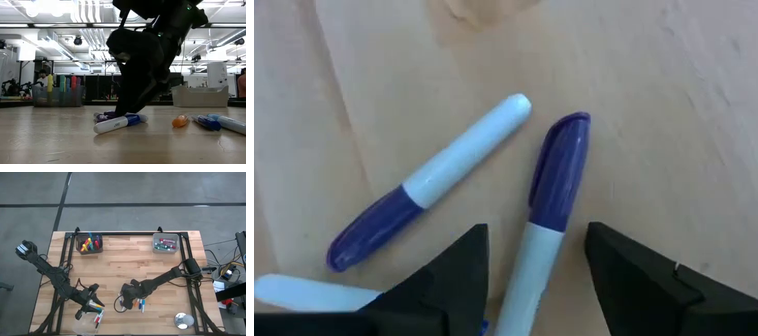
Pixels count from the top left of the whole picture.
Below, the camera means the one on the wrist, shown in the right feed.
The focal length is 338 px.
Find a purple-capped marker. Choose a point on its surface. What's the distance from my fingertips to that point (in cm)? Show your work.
Where the fingertips would meet: at (547, 241), depth ≈ 10.9 cm
Purple-capped marker: at (549, 186), depth ≈ 9.9 cm
Ahead = object depth - fingertip depth = 9.9 - 10.9 = -1.0 cm
Right of the fingertips ≈ 0.0 cm
Down from the fingertips ≈ -1.8 cm
Straight-line distance = sqrt(ahead^2 + right^2 + down^2) = sqrt((-1.0)^2 + 0.0^2 + (-1.8)^2) = 2.1 cm
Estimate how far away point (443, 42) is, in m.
0.120
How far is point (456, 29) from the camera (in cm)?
11.9
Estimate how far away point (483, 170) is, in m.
0.112
